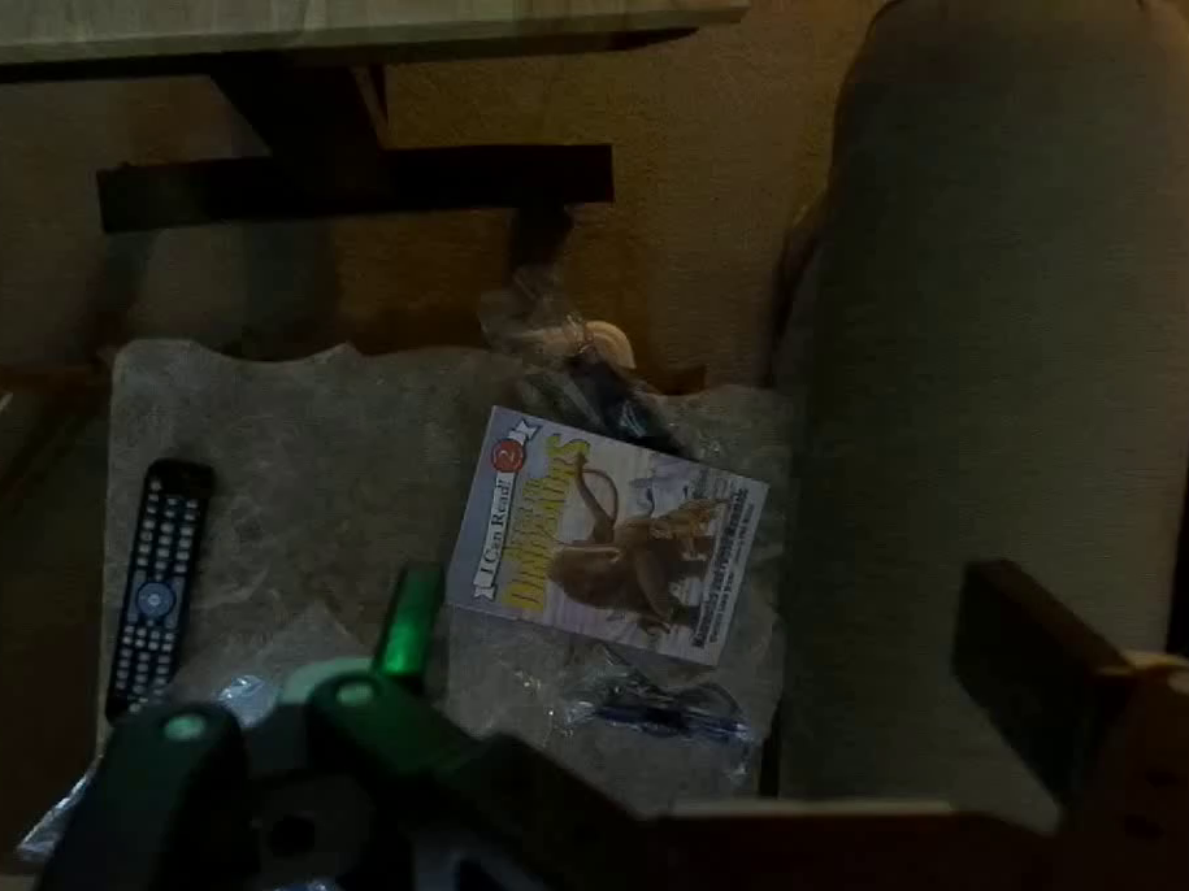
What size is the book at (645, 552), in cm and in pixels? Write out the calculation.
True size ≈ 23.0 cm
Edge pixels: (467, 504), (742, 578)
Size in the image = √((742 − 467)² + (578 − 504)²) = 285 px
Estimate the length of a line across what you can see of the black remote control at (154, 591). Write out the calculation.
True size ≈ 4.8 cm
Edge pixels: (125, 586), (189, 598)
Size in the image = √((189 − 125)² + (598 − 586)²) = 65 px
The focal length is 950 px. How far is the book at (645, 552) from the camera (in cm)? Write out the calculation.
Depth = focal length × true size ÷ size in the image = 950 × 23.0 ÷ 285 = 76.7 cm
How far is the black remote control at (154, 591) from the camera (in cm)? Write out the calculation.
Depth = focal length × true size ÷ size in the image = 950 × 4.8 ÷ 65 = 70.2 cm
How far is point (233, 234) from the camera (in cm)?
126.3
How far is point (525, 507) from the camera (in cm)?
72.6
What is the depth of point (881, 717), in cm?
67.0
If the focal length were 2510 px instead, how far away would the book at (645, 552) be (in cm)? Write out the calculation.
Depth = focal length × true size ÷ size in the image = 2510 × 23.0 ÷ 285 = 202.6 cm
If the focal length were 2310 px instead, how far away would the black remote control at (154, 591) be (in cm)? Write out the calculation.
Depth = focal length × true size ÷ size in the image = 2310 × 4.8 ÷ 65 = 170.6 cm
